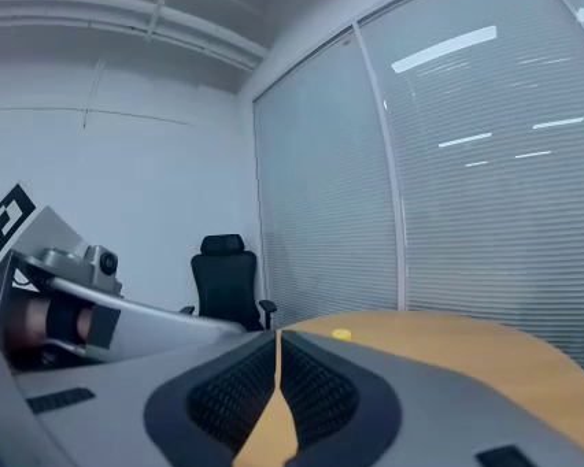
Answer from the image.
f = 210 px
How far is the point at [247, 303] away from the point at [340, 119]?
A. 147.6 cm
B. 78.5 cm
A. 147.6 cm
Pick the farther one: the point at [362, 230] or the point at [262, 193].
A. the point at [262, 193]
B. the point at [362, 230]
A. the point at [262, 193]
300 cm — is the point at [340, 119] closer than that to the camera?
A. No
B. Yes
B. Yes
